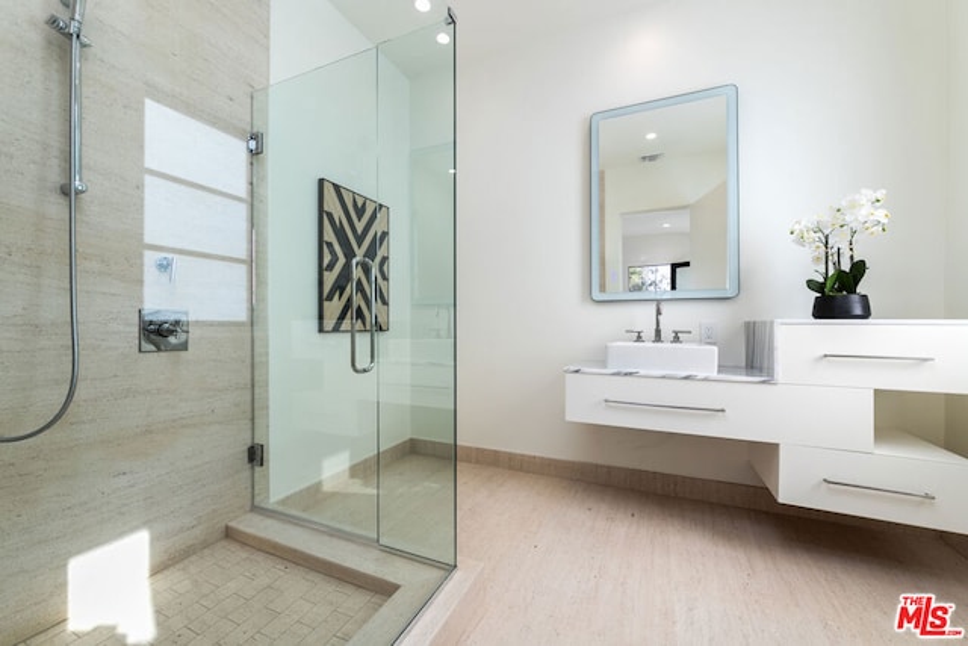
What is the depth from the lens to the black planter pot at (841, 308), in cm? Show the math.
Edge pixels: (812, 306), (870, 306)
True span parallel to the image plane ≈ 22.9 cm
Span in the image = 870 - 812 = 58 px
Focal length ≈ 390 px
Depth = focal length · true span / span in the image = 390 · 22.9 / 58 = 154.0 cm
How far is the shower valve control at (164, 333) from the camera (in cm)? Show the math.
Edge pixels: (138, 330), (189, 330)
True span parallel to the image plane ≈ 18.3 cm
Span in the image = 189 - 138 = 51 px
Depth = focal length · true span / span in the image = 390 · 18.3 / 51 = 139.9 cm
